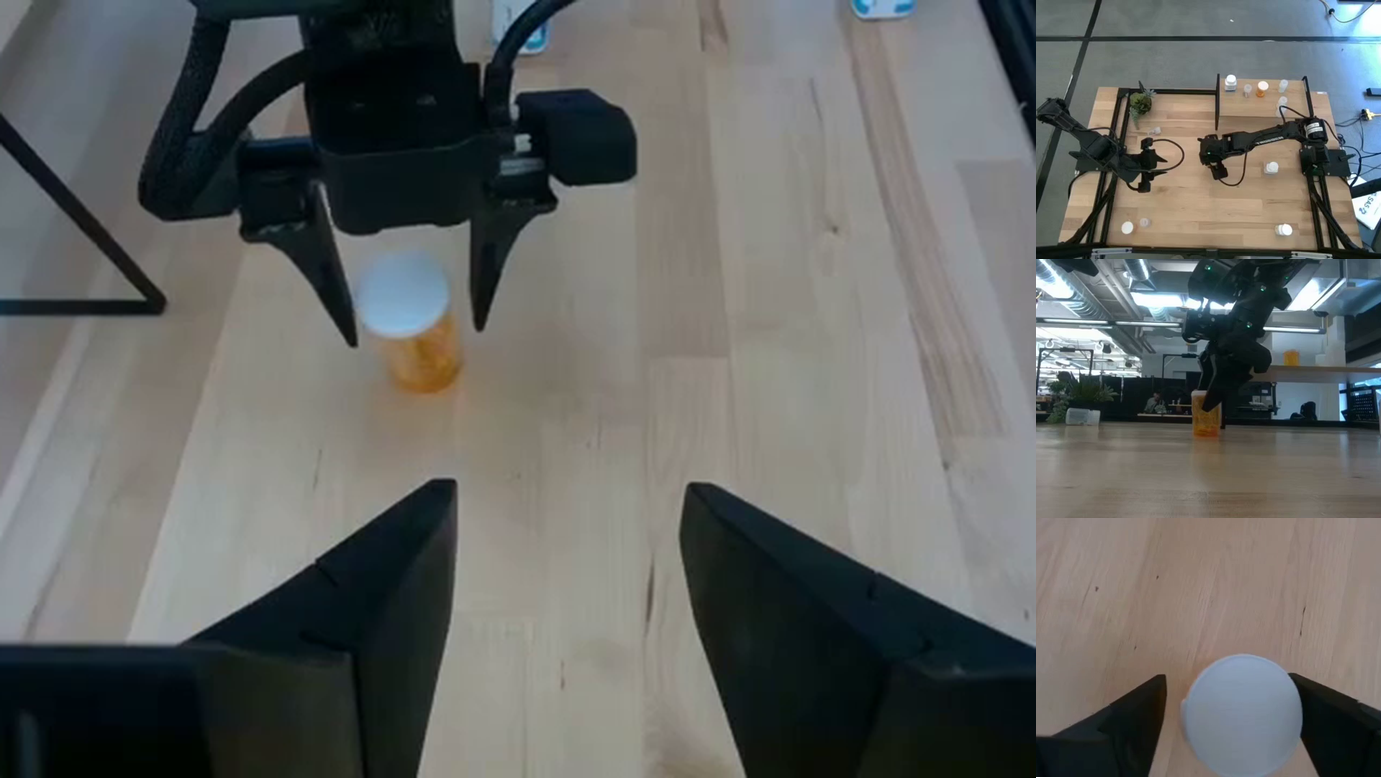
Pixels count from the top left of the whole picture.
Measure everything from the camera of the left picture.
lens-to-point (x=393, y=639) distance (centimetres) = 7.0
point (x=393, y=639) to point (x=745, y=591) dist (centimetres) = 4.1
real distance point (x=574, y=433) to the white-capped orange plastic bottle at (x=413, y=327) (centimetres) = 9.9
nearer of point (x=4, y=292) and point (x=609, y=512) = point (x=609, y=512)
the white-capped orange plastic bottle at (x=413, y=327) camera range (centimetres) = 31.2
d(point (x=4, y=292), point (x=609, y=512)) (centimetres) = 39.2
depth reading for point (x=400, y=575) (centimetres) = 7.3
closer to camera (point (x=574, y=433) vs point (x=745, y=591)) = point (x=745, y=591)
